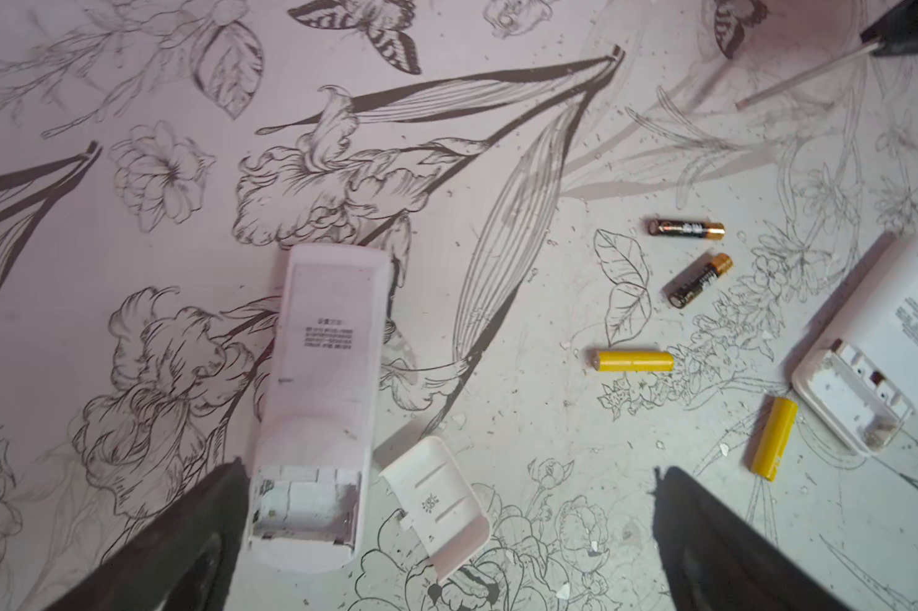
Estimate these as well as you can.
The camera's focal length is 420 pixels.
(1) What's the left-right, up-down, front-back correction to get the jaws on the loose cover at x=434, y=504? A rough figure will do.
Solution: 0 cm left, 12 cm down and 8 cm forward
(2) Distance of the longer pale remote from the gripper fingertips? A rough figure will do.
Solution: 13 cm
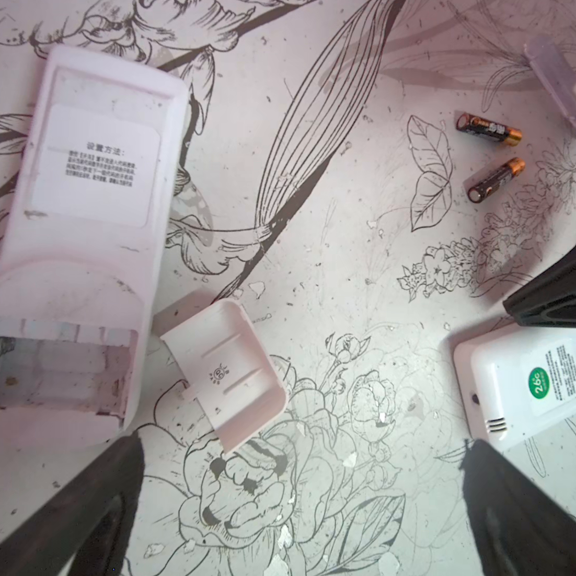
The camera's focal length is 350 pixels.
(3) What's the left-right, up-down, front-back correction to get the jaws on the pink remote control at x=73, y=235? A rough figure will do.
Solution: 9 cm left, 3 cm up and 7 cm forward
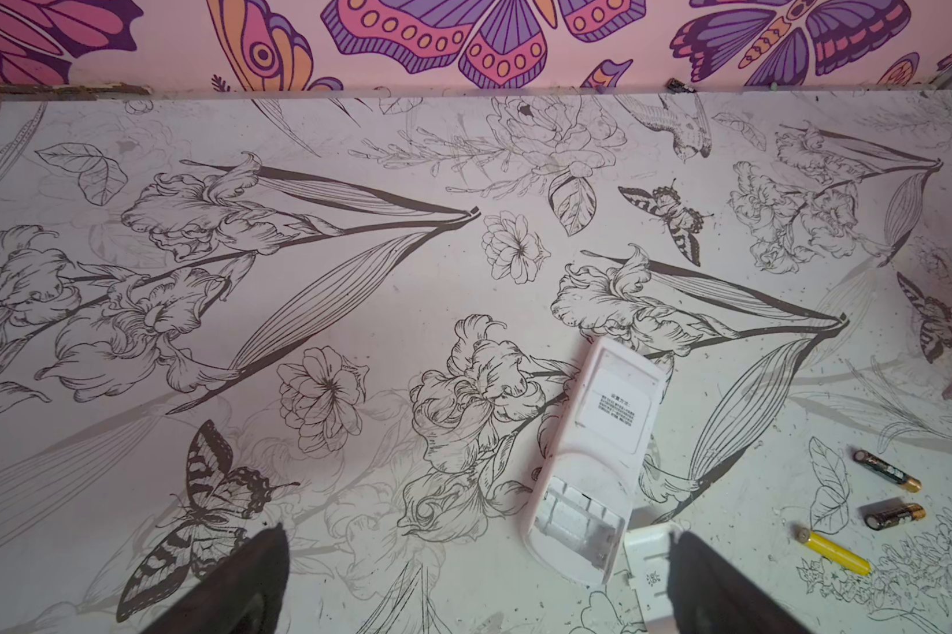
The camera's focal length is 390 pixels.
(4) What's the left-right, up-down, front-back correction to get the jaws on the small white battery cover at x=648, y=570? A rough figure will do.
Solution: 11 cm right, 14 cm down and 9 cm forward
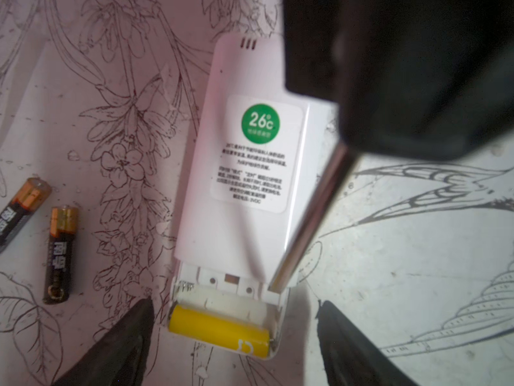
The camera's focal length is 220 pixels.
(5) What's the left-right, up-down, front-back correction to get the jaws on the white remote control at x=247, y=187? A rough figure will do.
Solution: 1 cm right, 5 cm up and 2 cm forward
